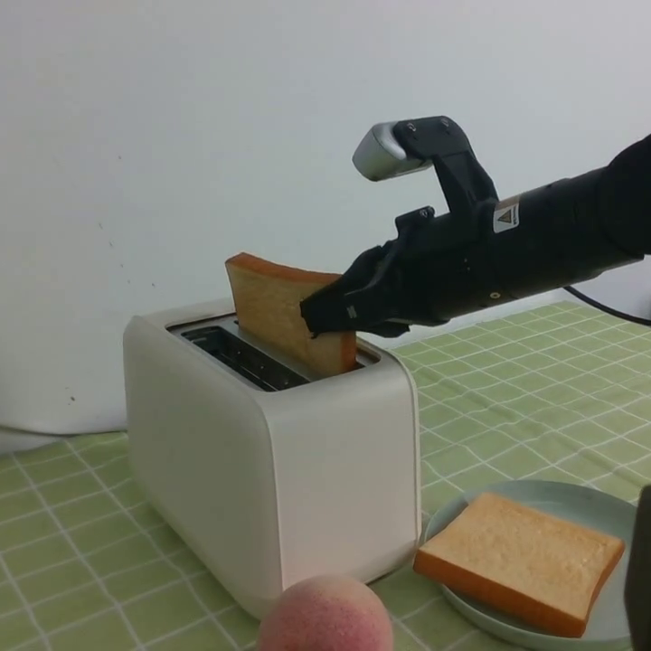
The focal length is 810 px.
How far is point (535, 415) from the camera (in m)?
0.88
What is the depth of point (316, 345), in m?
0.55
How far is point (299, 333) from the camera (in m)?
0.55
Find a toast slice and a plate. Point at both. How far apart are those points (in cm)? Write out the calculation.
Toast slice: at (511, 557), depth ≈ 56.6 cm
Plate: at (575, 503), depth ≈ 67.5 cm
Offset in the image plane ≈ 7.3 cm
Depth offset = 67.5 − 56.6 = 10.9 cm
Straight-line distance = √(offset in the image plane² + depth offset²) = √(7.3² + 10.9²) = 13.1 cm
